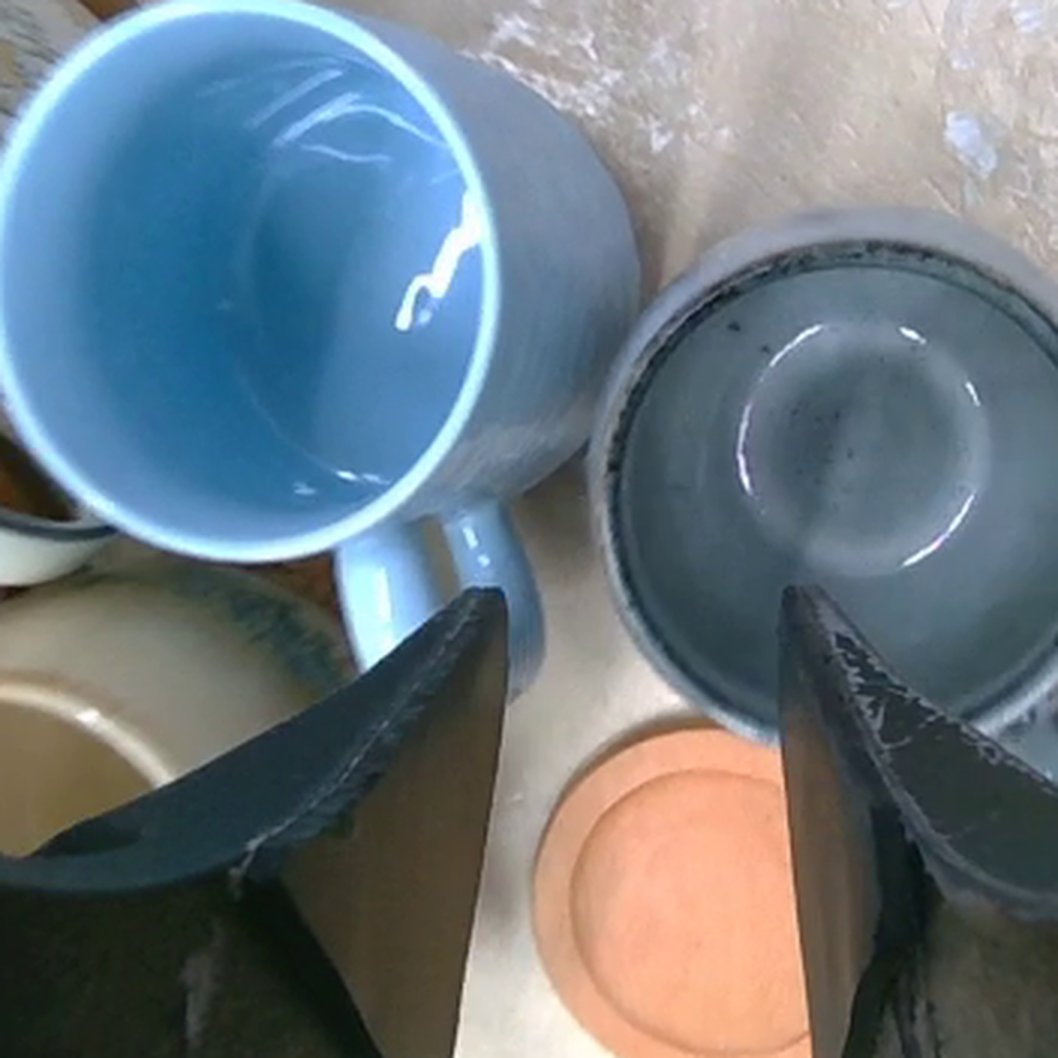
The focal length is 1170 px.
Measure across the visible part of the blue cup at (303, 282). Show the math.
True size ~ 8.8 cm
Opposite edges: (228, 559), (374, 23)
Size in pixels = sqrt((374 - 228)**2 + (559 - 23)**2) = 556 px
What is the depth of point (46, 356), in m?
0.199
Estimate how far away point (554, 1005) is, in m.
0.286
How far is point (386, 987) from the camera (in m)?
0.089
